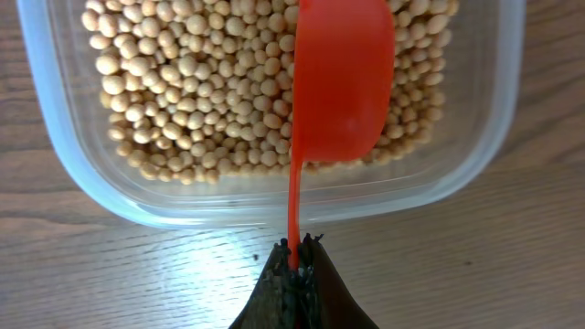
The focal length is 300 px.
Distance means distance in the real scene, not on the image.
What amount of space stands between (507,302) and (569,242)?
61mm

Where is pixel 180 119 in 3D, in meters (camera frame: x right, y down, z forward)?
(-0.044, -0.018, 0.119)

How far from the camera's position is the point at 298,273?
0.080m

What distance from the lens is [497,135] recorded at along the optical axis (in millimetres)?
113

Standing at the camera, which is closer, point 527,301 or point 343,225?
point 343,225

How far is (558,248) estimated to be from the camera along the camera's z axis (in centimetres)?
21.2

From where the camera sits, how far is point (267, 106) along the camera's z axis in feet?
0.394

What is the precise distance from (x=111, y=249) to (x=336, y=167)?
0.150 meters

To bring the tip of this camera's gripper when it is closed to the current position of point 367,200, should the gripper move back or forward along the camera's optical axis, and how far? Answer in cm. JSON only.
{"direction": "forward", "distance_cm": 2.2}

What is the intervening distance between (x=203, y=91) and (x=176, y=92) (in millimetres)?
10

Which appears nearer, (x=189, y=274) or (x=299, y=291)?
(x=299, y=291)

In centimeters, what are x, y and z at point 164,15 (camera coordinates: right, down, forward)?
(-4.6, -5.4, 10.8)

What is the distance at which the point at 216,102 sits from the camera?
0.120m

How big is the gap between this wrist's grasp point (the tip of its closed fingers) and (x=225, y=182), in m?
0.051

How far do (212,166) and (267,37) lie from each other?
57 millimetres

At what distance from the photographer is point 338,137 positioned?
9.6 cm

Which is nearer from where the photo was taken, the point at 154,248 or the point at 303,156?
the point at 303,156

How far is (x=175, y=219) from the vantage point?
109mm

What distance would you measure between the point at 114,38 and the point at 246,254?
0.455ft

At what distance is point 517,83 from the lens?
184 millimetres

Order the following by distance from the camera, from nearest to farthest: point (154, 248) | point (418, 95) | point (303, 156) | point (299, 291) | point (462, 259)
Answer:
point (299, 291), point (303, 156), point (418, 95), point (154, 248), point (462, 259)

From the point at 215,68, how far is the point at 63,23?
1.97 inches

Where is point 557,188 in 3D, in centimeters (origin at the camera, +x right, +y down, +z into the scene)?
(18.5, 1.8, 20.3)

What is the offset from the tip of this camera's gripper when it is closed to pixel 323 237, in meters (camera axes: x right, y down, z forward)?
(0.022, 0.014, 0.099)

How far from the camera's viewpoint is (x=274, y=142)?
0.406ft

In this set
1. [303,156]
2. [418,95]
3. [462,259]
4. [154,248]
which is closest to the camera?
[303,156]

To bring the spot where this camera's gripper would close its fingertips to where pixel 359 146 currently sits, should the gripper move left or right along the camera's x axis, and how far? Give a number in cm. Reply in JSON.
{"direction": "right", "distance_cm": 2.3}
